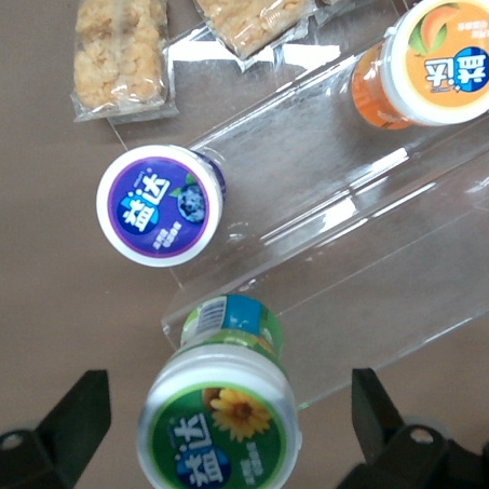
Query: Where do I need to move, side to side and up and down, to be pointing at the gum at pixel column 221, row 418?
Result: left by 0.3 centimetres / down by 0.4 centimetres
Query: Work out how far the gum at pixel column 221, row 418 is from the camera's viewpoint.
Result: about 13.4 centimetres
